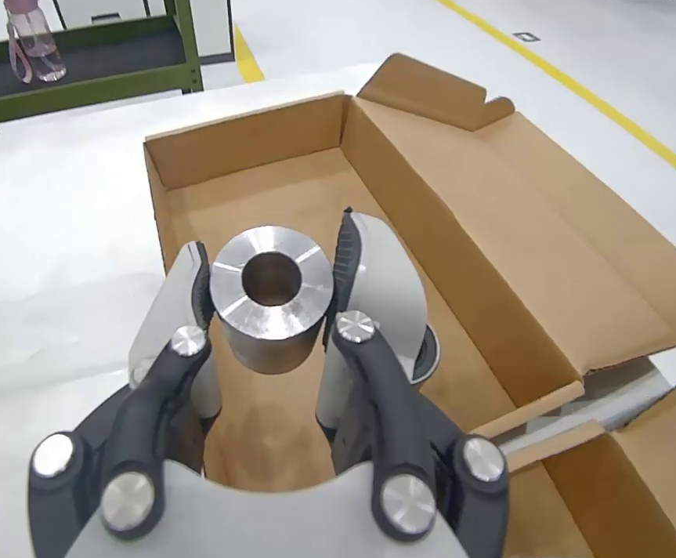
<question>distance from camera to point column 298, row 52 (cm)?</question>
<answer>175.7 cm</answer>
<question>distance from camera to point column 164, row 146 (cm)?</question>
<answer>33.0 cm</answer>
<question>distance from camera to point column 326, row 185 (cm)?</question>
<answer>38.9 cm</answer>
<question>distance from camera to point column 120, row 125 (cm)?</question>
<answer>43.2 cm</answer>
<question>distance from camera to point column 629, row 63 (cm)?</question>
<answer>196.9 cm</answer>
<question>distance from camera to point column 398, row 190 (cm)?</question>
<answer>34.7 cm</answer>
